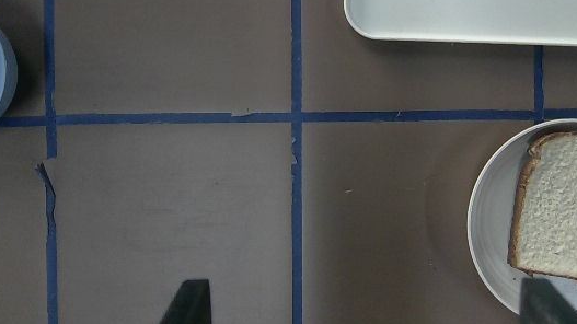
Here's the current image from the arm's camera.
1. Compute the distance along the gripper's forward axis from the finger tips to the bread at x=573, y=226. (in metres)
0.303 m.
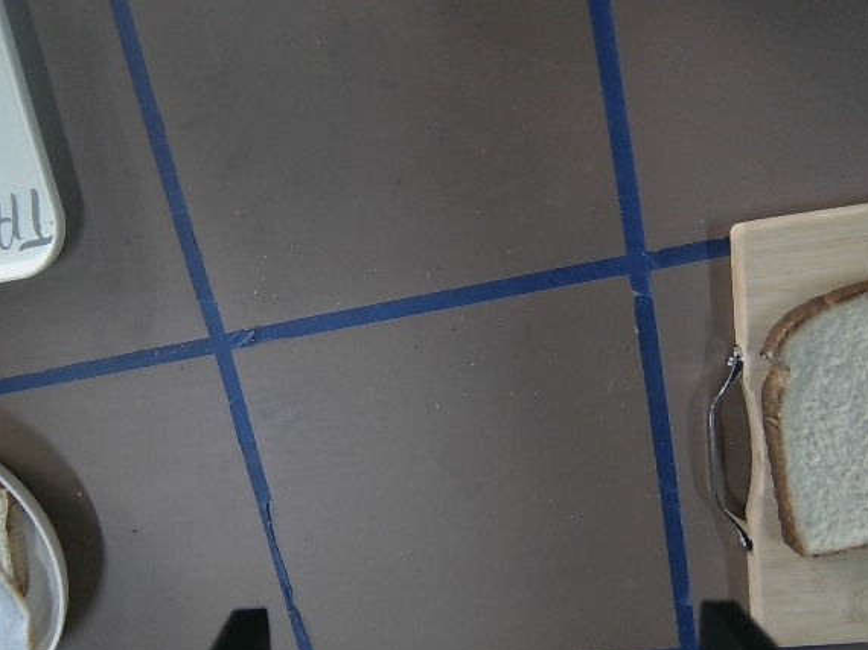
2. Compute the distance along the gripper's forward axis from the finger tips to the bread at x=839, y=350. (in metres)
0.182 m.
